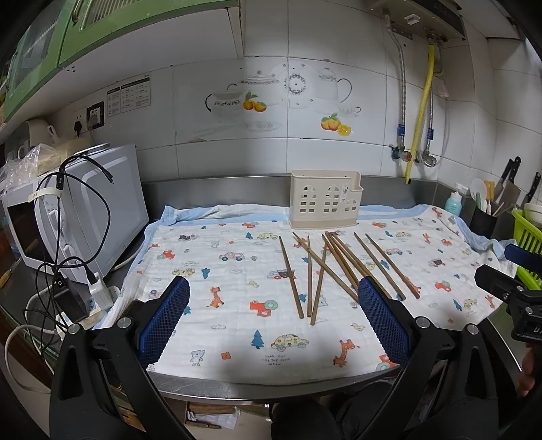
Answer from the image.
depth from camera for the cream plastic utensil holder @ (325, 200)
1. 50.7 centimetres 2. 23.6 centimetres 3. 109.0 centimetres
1
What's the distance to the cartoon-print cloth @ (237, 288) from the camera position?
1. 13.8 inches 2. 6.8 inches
1
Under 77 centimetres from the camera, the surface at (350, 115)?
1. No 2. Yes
2
